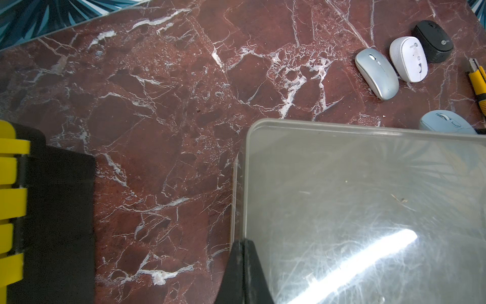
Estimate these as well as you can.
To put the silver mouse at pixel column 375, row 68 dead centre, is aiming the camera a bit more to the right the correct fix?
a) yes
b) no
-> a
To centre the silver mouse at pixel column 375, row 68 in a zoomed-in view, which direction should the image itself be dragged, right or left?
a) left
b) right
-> a
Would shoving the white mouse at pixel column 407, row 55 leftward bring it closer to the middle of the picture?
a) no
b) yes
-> b
